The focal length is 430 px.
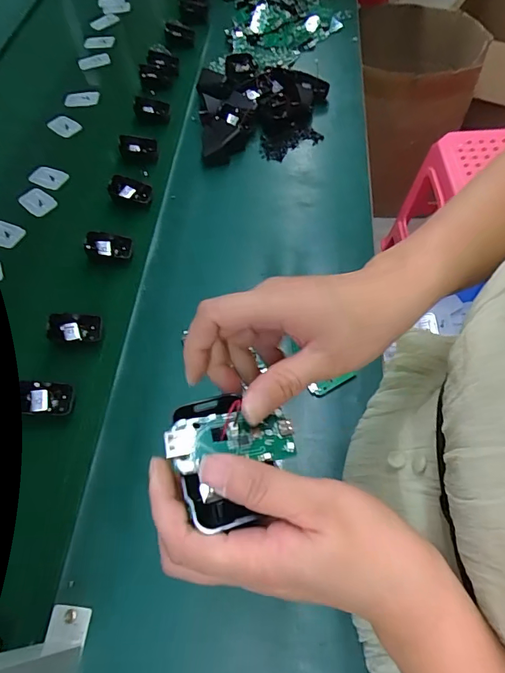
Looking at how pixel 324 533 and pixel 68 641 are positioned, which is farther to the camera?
pixel 68 641

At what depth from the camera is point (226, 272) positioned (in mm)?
646

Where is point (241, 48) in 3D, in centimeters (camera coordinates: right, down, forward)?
(-2.4, -65.2, 97.1)

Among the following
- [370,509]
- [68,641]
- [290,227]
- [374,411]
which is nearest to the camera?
[370,509]

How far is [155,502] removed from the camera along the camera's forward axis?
198 millimetres

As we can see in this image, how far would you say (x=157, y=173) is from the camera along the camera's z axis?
2.690 feet

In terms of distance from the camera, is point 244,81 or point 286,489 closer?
point 286,489

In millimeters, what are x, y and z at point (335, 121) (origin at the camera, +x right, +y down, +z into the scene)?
(160, -417, 831)

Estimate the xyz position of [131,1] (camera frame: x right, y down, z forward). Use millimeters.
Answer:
(-325, -900, 1154)

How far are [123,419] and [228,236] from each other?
325mm

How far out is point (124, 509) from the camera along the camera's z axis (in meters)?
0.505

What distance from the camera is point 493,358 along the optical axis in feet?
0.570

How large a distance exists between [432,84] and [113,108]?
0.894 metres

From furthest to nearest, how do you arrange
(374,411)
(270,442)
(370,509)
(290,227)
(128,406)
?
(290,227), (128,406), (374,411), (270,442), (370,509)

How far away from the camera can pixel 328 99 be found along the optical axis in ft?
2.801

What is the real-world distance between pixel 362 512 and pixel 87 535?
1.338 feet

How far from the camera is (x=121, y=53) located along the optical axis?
101.1 cm

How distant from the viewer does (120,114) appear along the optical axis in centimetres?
87.1

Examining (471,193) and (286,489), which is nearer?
(286,489)

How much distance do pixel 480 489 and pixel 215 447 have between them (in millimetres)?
115

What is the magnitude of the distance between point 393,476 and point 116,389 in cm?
37.4

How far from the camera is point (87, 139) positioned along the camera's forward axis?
2.793 ft

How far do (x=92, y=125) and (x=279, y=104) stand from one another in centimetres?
37.9
